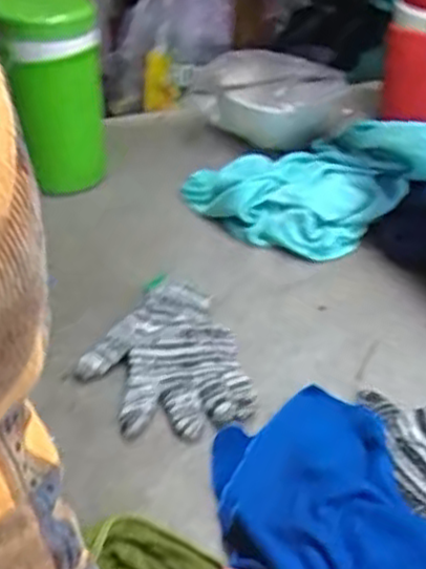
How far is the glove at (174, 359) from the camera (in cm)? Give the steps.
Opposite edges: (147, 285), (253, 414)
Physical size: about 16.2 cm
Size in the image = sqrt((253 - 147)^2 + (414 - 285)^2) = 167 px
Focal length: about 760 px
Depth = focal length * physical size / size in the image = 760 * 16.2 / 167 = 73.7 cm
